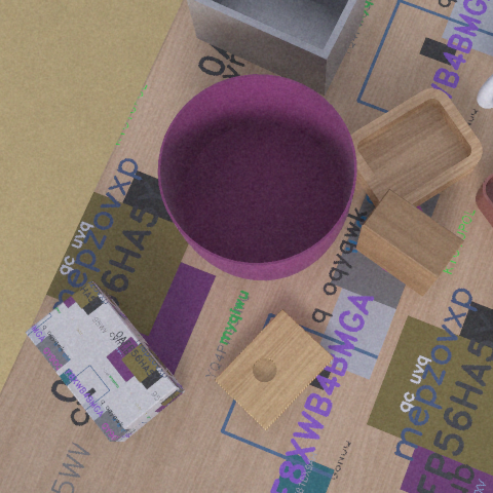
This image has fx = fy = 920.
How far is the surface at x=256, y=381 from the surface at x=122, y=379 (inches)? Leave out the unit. 3.4
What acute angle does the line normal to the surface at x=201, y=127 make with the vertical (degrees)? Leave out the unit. 86
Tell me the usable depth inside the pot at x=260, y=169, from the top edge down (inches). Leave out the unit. 2.9
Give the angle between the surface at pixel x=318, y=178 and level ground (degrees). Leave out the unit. 0
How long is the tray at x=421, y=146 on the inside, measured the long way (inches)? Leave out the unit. 2.6
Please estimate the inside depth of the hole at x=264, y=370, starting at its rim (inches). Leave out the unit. 0.2
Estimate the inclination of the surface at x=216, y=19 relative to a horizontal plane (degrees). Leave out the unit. 90
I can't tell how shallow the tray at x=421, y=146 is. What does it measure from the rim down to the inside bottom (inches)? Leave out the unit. 0.5
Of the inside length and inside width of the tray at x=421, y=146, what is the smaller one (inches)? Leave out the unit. 1.9
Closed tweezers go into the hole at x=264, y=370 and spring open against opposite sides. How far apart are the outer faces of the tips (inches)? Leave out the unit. 0.6
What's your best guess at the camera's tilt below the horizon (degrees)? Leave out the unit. 77
